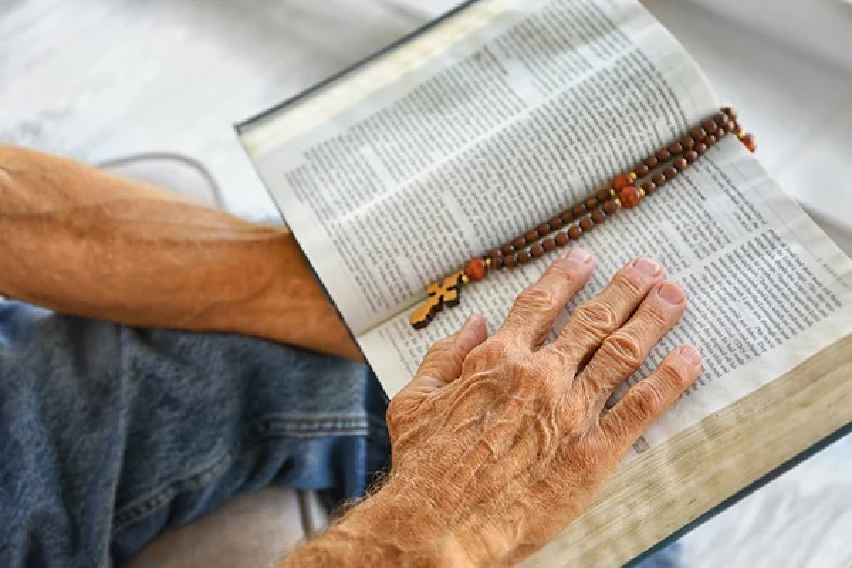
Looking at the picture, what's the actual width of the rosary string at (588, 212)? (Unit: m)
0.017 m
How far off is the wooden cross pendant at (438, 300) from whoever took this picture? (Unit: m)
0.770 m
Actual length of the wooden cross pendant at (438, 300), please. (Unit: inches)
1.8 in
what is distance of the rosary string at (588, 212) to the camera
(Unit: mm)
767 mm
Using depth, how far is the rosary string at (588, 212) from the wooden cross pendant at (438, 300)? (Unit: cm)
10.6 cm
